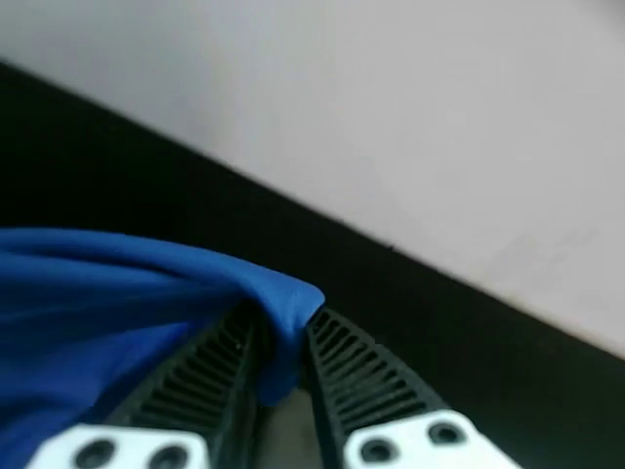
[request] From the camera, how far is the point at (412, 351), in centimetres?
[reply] The point at (412, 351) lies at roughly 31.9 centimetres from the camera.
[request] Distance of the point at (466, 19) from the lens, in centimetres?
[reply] Measured from the camera, the point at (466, 19) is 29.5 centimetres away.
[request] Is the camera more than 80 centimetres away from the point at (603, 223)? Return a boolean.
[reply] False
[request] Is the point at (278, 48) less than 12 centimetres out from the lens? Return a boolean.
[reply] False
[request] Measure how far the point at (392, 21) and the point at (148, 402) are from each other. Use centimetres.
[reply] The straight-line distance between the point at (392, 21) and the point at (148, 402) is 28.0 centimetres.
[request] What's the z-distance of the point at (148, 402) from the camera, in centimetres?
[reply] Measured from the camera, the point at (148, 402) is 8.6 centimetres away.
